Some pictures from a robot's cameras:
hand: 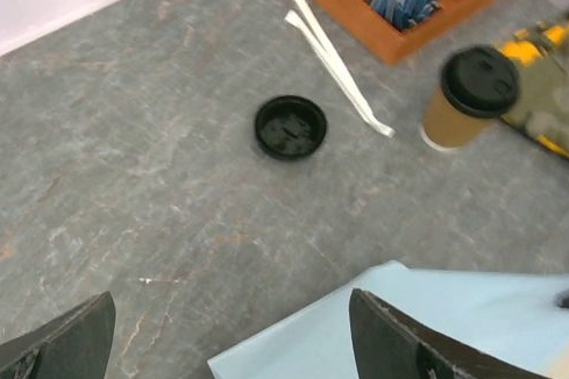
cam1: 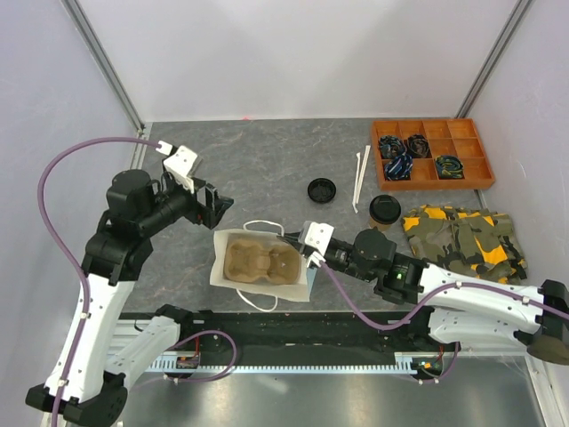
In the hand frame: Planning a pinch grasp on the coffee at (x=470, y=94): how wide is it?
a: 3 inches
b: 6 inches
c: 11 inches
a: 3 inches

